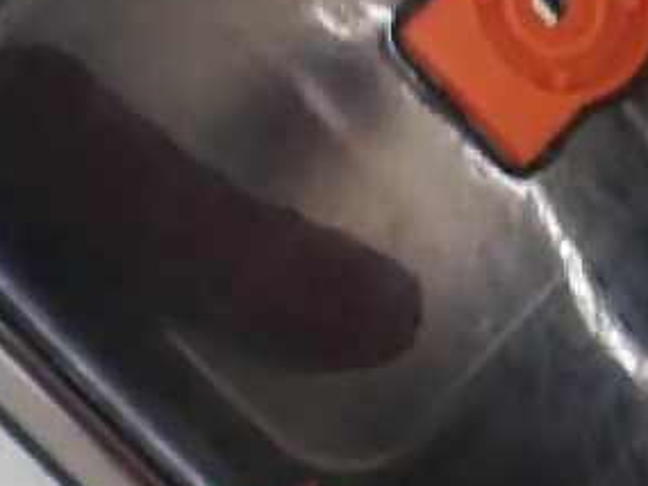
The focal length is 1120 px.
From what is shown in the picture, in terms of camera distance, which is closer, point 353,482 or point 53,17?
point 53,17

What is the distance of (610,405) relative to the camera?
238 millimetres

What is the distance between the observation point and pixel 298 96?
0.736 feet

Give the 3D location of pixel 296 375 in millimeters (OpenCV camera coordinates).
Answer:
(-6, 27, 227)

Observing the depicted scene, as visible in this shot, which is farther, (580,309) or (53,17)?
(580,309)

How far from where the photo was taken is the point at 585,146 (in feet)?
0.76

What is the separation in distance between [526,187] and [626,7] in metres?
0.07

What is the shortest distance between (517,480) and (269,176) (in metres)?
0.08

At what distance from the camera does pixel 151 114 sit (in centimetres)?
21.7

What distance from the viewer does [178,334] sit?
22.2cm

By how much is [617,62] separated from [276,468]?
109 millimetres

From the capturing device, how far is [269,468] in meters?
0.23

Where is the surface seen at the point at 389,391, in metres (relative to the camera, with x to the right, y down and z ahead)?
(0.014, 0.031, 0.231)

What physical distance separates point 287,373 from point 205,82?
2.39 inches

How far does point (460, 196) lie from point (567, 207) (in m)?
0.02

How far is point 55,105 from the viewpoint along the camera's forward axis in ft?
0.69

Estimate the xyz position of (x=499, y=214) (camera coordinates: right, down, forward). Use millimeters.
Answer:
(36, -6, 234)

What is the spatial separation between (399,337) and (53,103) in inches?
3.29

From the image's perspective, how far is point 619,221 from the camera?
23.2 cm

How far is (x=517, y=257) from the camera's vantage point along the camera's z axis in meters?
0.24

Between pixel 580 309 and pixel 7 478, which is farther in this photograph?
pixel 580 309
